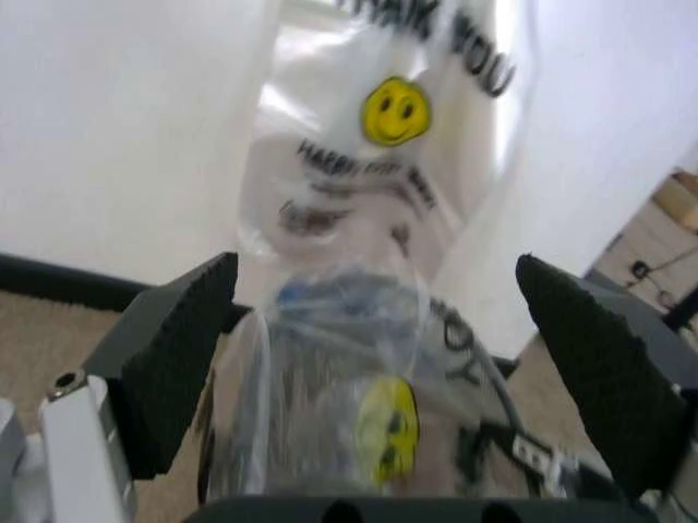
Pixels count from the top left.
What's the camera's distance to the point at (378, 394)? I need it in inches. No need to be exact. Looks like 11 inches.
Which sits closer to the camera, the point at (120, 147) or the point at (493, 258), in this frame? That's the point at (120, 147).
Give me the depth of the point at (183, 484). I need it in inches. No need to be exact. Roughly 17 inches.
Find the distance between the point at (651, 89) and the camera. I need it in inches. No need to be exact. It's 19 inches away.
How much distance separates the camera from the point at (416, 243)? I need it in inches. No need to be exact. Roughly 19 inches from the viewpoint.
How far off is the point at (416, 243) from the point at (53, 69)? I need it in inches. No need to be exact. About 17 inches apart.
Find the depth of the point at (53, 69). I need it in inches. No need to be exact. Its depth is about 14 inches.
